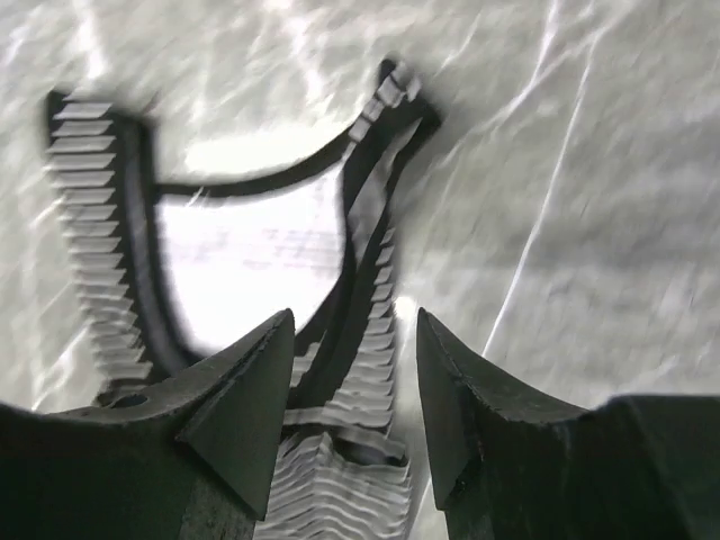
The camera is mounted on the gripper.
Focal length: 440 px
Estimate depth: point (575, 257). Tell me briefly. Judging by eye, point (575, 257) is 20.9 cm from the camera.
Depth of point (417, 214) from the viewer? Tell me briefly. Measured from the camera, point (417, 214) is 22.1 cm away.
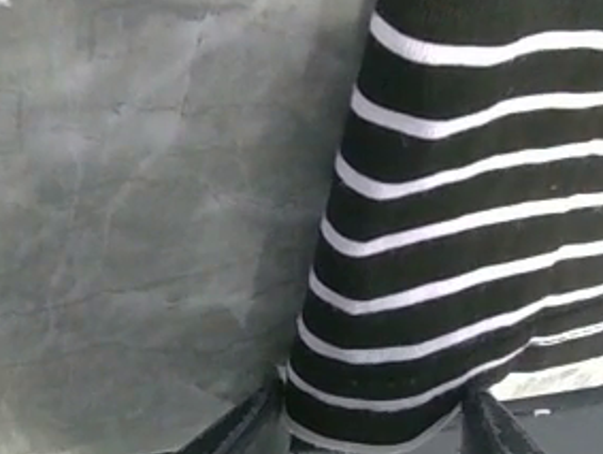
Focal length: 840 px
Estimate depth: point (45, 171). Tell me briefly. Judging by eye, point (45, 171) is 10.5 cm from the camera.
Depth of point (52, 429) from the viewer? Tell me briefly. Measured from the camera, point (52, 429) is 13.4 cm away.
